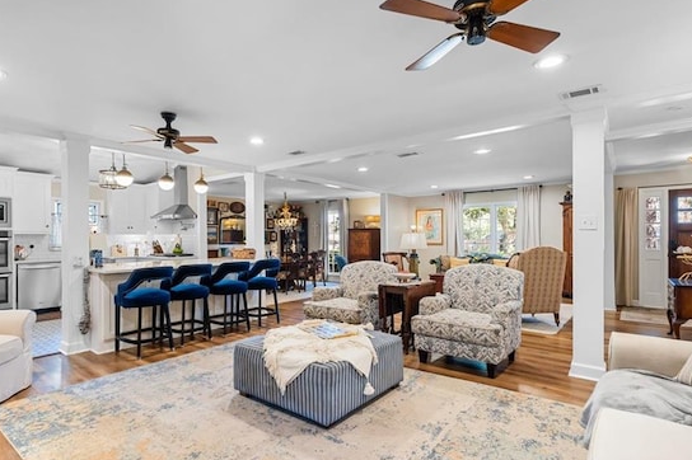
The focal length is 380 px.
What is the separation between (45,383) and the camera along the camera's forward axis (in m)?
3.28

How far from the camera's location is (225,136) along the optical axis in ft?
15.0

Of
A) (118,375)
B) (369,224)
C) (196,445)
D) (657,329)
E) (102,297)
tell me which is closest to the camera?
(196,445)

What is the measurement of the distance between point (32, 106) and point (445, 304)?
439 centimetres

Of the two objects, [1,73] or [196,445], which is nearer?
[196,445]

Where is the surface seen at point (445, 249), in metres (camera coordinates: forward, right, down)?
(10.05, 2.58, 0.52)

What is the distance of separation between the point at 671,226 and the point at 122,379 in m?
8.54

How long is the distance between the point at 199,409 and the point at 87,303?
246 cm

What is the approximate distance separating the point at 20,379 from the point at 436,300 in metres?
3.81

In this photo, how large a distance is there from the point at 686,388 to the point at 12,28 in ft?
13.7

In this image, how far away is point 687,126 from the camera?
159 inches

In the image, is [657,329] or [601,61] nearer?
[601,61]

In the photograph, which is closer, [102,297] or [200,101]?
[200,101]

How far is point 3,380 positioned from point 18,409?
317 millimetres

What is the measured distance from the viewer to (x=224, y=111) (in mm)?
3704

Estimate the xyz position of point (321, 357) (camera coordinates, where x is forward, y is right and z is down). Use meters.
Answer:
(2.60, -0.17, 0.88)

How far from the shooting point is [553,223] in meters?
8.66

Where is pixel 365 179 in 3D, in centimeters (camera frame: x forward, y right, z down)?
(801, 40, -103)

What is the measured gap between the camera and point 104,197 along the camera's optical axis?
754cm

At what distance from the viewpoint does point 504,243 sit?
30.5 feet

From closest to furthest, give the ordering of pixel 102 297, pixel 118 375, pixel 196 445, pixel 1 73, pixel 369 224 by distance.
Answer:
pixel 196 445, pixel 1 73, pixel 118 375, pixel 102 297, pixel 369 224

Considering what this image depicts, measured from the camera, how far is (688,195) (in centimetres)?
677

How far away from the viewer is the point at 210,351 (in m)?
4.23
